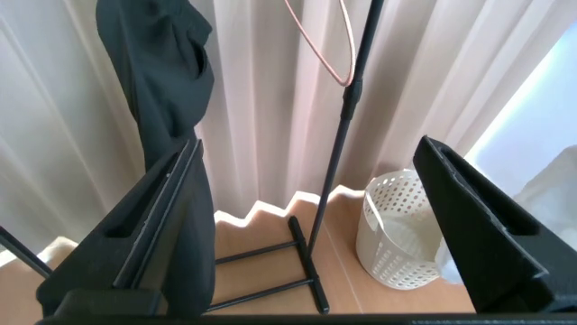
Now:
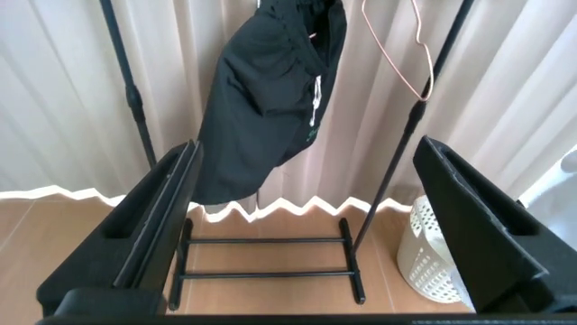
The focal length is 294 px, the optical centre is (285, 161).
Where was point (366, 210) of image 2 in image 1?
[316, 203]
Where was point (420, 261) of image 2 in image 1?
[381, 255]
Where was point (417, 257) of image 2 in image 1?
[378, 252]
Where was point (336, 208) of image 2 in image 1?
[284, 208]
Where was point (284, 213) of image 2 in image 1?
[225, 227]
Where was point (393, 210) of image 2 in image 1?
[345, 197]
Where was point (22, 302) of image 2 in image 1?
out of view
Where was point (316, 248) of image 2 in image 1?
[267, 260]
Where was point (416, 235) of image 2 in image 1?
[373, 228]
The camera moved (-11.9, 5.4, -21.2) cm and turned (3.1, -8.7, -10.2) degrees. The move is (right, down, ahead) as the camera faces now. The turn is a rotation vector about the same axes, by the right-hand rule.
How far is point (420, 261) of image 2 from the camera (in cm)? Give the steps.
Match in image 1: (381, 255)
Lens distortion: small
With the camera's turn undone = (381, 255) rotated by (-3.1, 8.7, 10.2) degrees = (414, 300)
Parallax in y = 300 − 261 = 39 px
Pixels from centre = 300 − 161 = 139 px
Depth = (focal length × move down − pixels from centre × move ahead) ÷ parallax = (294 × 5.4 − 139 × (-21.2)) ÷ 39 = (1587.6 − (-2946.8)) ÷ 39 = 4534.4 ÷ 39 = 116.3 cm
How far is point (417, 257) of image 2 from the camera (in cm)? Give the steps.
Match in image 1: (378, 252)
Lens distortion: small
With the camera's turn undone = (378, 252) rotated by (-3.1, 8.7, 10.2) degrees = (411, 296)
Parallax in y = 296 − 257 = 39 px
Pixels from centre = 296 − 161 = 135 px
Depth = (focal length × move down − pixels from centre × move ahead) ÷ parallax = (294 × 5.4 − 135 × (-21.2)) ÷ 39 = (1587.6 − (-2862)) ÷ 39 = 4449.6 ÷ 39 = 114.1 cm
